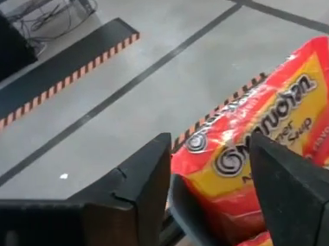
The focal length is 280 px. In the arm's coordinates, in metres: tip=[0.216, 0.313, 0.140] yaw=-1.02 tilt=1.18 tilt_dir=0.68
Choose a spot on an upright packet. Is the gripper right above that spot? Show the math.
Upright packet: pixel (268, 125)
Going straight down, the gripper lands at: (254, 236)
Offset right in the image ≈ 0.024 m
Offset up in the image ≈ 0.044 m
Image right, in the arm's axes = (cos(yaw), sin(yaw)) = (cos(-1.02), sin(-1.02)) = (0.523, -0.852)
Image up, in the arm's axes = (-sin(yaw), cos(yaw)) = (0.852, 0.523)
Move = offset right × image right + offset up × image up = 0.024 × (0.523, -0.852) + 0.044 × (0.852, 0.523) = (0.050, 0.003) m
New position = tip + move = (0.216, 0.313) + (0.050, 0.003) = (0.266, 0.316) m
Length of the move = √(0.050² + 0.003²) = 0.050 m
Lined up (within 0.02 m)? 0.050 ≥ 0.02, so no
